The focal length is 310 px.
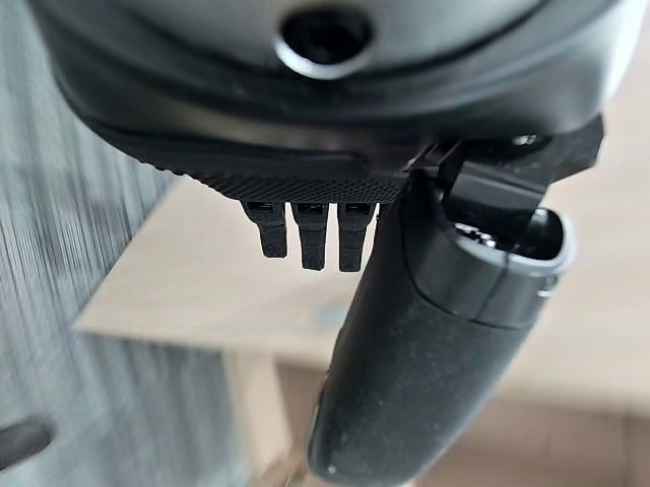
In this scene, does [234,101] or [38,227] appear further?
[38,227]

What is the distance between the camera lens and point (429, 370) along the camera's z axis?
0.204 ft

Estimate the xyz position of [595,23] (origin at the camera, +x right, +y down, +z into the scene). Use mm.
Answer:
(33, -30, 39)

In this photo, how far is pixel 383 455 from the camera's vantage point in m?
0.075

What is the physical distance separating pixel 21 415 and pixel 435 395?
745mm

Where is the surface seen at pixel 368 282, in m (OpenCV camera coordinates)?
(0.006, 0.006, 0.066)

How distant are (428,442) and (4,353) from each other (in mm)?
719

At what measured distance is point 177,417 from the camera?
2.319ft

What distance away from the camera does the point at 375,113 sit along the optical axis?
4.7cm

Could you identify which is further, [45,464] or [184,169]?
[45,464]

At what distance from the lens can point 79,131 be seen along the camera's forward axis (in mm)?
594

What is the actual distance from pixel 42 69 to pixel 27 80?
1.40 inches

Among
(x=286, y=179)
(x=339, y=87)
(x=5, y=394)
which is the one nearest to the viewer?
(x=339, y=87)

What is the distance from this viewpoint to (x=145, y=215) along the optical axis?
679mm

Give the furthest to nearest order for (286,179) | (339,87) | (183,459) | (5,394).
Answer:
(183,459)
(5,394)
(286,179)
(339,87)

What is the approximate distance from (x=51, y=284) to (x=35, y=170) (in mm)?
204

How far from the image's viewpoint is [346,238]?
156mm

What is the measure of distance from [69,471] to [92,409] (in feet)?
0.351

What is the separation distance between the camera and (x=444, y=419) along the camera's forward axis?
6.8 cm

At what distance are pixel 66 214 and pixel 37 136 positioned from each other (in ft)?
0.473

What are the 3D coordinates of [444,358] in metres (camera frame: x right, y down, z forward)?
(0.021, 0.020, 0.060)

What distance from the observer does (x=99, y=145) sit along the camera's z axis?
618 millimetres

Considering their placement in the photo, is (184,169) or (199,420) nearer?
(184,169)
